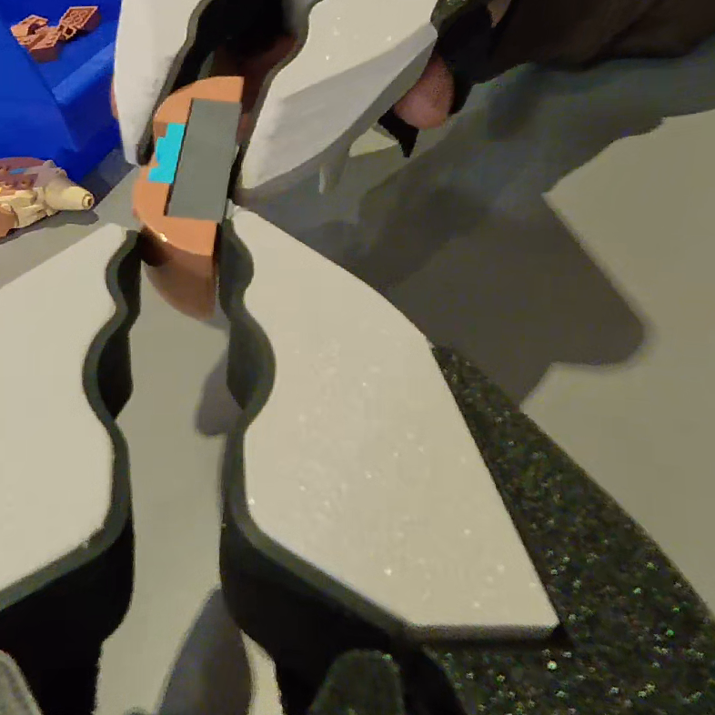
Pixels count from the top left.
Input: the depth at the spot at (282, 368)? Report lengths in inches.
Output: About 3.6 in
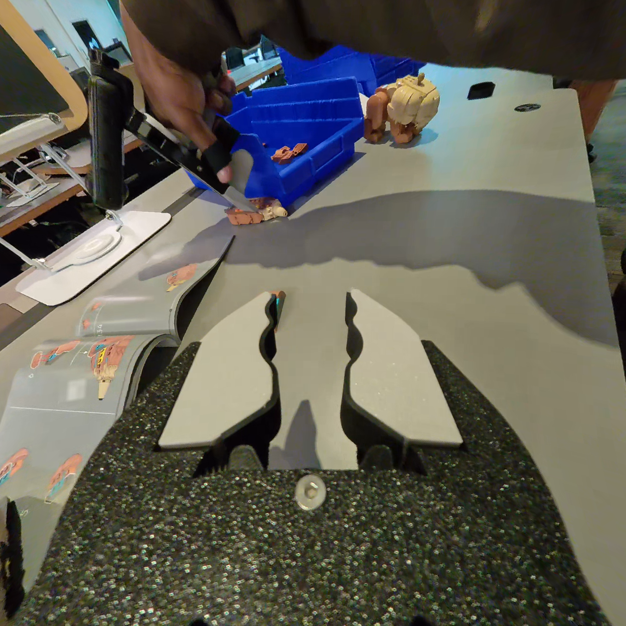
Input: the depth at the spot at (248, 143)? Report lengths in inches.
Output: About 12.5 in
